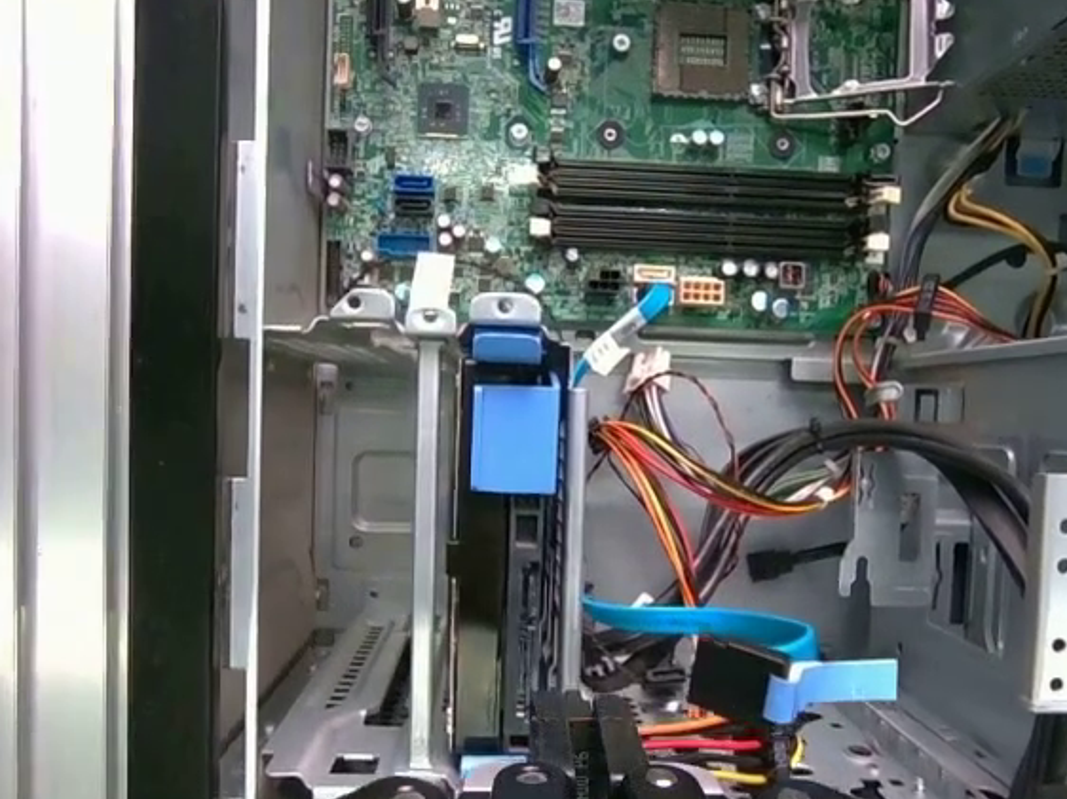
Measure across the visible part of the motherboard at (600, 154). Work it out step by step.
Physical span ~ 24.3 cm
Opposite edges: (325, 154), (891, 154)
Apparent span = 891 - 325 = 566 px
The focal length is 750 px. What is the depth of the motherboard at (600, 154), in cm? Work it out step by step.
Depth = focal length * physical span / apparent span = 750 * 24.3 / 566 = 32.2 cm
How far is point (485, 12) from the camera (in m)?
0.317
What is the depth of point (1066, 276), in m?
0.340
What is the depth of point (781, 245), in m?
0.321
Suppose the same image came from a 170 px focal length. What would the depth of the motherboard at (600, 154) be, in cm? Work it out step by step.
Depth = focal length * physical span / apparent span = 170 * 24.3 / 566 = 7.3 cm
